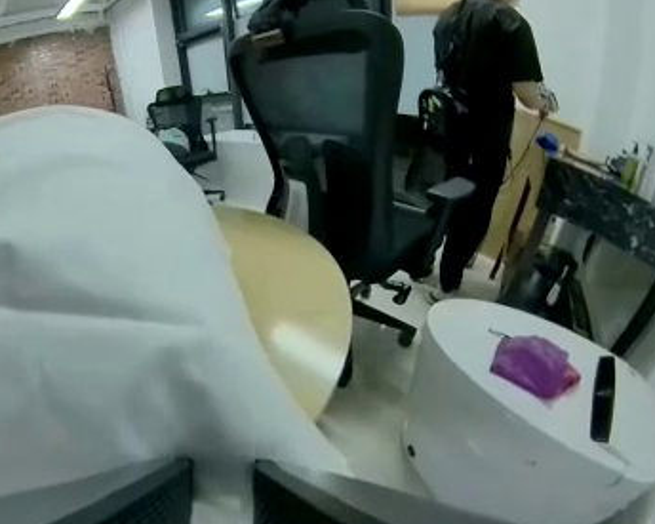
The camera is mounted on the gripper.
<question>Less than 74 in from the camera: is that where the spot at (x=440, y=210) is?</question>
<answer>Yes</answer>
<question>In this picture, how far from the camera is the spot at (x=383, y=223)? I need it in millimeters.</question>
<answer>774 mm</answer>
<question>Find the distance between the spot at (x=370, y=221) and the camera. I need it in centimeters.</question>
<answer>77.2 cm</answer>
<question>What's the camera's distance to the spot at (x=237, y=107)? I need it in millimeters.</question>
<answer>3194 mm</answer>
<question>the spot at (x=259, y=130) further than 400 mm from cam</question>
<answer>Yes</answer>
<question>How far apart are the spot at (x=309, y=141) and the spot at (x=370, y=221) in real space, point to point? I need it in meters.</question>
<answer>0.261 m</answer>
